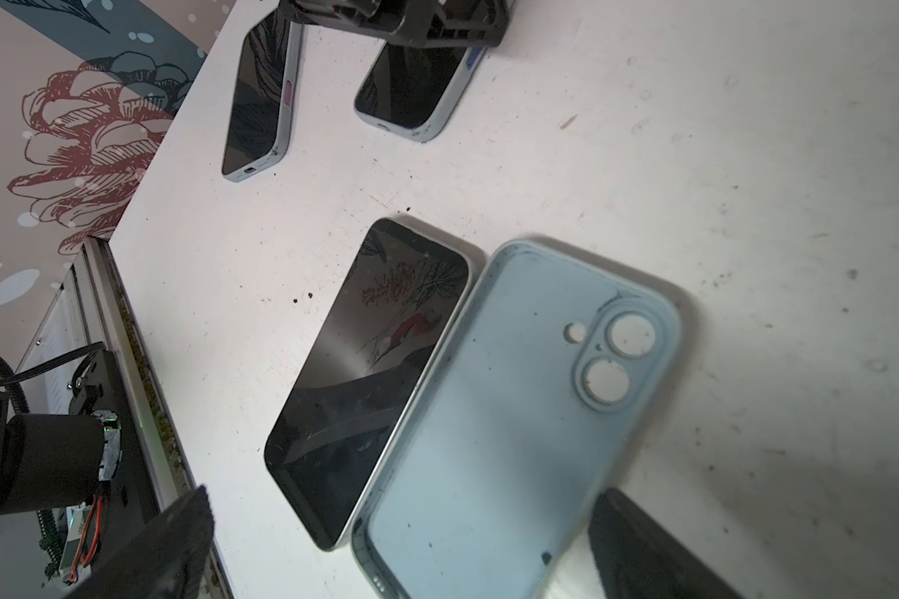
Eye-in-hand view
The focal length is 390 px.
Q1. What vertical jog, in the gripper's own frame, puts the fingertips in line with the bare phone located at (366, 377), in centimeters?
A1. down: 3.9 cm

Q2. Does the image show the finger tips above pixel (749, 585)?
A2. yes

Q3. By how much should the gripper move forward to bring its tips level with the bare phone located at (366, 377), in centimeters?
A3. 9.3 cm

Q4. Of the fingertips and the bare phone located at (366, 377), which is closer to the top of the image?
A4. the bare phone located at (366, 377)

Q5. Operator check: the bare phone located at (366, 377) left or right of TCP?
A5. left

